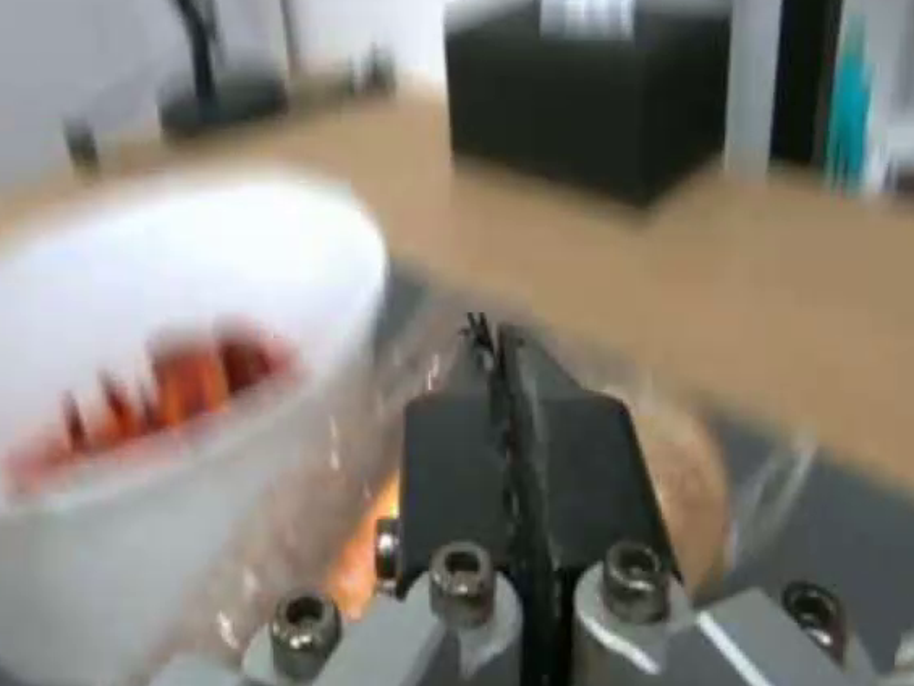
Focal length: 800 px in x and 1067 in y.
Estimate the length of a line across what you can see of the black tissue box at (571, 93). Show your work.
True size ≈ 22.8 cm
Edge pixels: (446, 83), (725, 106)
Size in pixels = √((725 − 446)² + (106 − 83)²) = 280 px
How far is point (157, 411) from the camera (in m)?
0.40
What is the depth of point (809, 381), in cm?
42.0
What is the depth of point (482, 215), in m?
0.62
